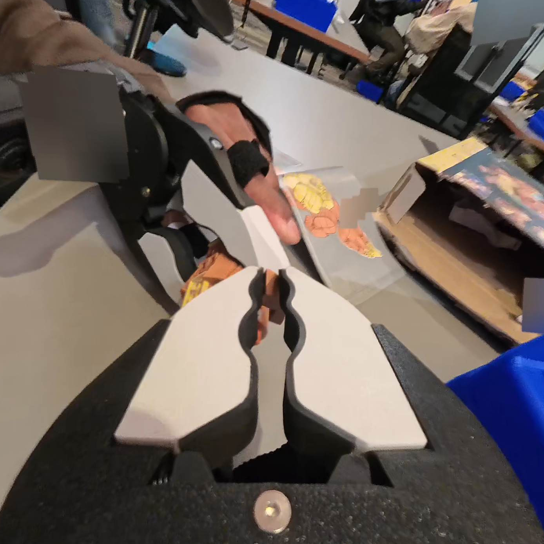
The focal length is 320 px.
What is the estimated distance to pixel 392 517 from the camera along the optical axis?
0.155 feet

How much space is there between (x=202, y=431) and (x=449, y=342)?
1.081 ft

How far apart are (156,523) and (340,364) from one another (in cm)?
5.1

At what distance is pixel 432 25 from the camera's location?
208.6 centimetres

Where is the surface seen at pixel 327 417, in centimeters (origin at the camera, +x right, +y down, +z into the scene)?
(1.2, 3.2, 6.6)

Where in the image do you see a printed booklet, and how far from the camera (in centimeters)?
[324, 208], 33.5 centimeters

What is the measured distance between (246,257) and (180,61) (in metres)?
0.522

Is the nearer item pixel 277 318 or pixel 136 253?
pixel 277 318

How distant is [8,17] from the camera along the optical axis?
28.7 centimetres

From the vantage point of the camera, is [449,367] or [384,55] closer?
[449,367]

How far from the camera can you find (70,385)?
0.597ft

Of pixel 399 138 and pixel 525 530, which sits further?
pixel 399 138

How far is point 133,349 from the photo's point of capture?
0.083m

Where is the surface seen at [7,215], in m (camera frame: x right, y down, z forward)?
(-0.200, -0.041, 0.243)

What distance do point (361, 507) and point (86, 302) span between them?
224mm

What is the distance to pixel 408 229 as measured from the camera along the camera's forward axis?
0.441 metres

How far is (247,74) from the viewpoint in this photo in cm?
61.5

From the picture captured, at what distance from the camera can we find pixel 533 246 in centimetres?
48.2

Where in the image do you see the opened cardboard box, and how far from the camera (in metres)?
(487, 232), 0.501 metres

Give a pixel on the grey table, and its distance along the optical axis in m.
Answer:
(19, 322), 0.196 m
